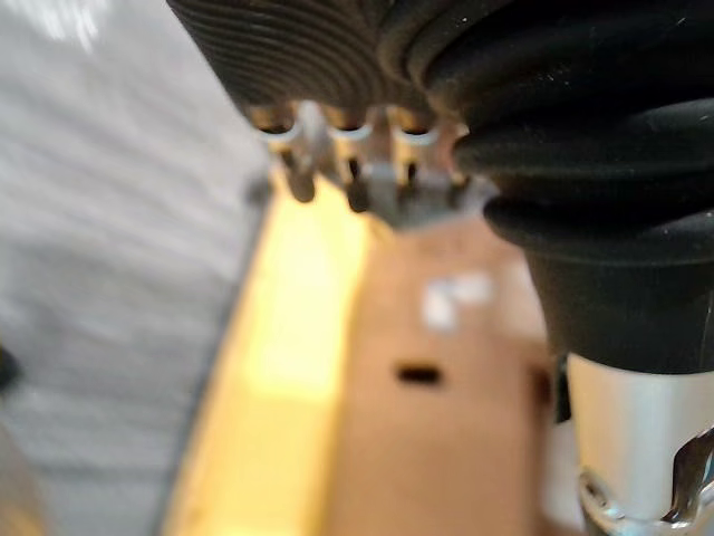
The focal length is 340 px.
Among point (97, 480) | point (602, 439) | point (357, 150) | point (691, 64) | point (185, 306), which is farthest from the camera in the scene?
point (185, 306)

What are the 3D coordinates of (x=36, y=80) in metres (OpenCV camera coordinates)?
(-0.450, -0.269, 0.451)

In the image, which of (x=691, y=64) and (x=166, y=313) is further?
(x=166, y=313)

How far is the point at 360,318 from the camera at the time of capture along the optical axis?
52.9 cm

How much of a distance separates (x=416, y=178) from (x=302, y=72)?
68 mm

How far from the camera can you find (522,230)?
61mm

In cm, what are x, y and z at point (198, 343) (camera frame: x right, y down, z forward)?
(-28.1, 10.9, 56.4)

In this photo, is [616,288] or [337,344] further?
[337,344]

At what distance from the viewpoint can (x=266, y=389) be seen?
16.67 inches

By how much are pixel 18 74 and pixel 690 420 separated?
2.313ft

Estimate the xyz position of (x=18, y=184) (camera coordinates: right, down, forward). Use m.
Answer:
(-0.447, -0.120, 0.429)

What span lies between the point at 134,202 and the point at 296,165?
0.492 metres

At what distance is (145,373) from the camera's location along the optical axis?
0.503 m

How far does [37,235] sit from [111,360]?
0.619ft

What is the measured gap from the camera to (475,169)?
0.070 m

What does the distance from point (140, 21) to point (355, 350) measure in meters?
0.648

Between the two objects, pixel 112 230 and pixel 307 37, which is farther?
pixel 112 230

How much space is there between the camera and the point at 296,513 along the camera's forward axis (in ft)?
1.409

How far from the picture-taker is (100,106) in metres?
0.506

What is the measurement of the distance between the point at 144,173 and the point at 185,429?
16.19 inches

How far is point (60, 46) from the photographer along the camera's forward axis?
1.555ft

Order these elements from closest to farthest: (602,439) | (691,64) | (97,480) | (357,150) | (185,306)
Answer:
(691,64) < (602,439) < (357,150) < (97,480) < (185,306)

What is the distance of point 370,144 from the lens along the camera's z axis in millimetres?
138
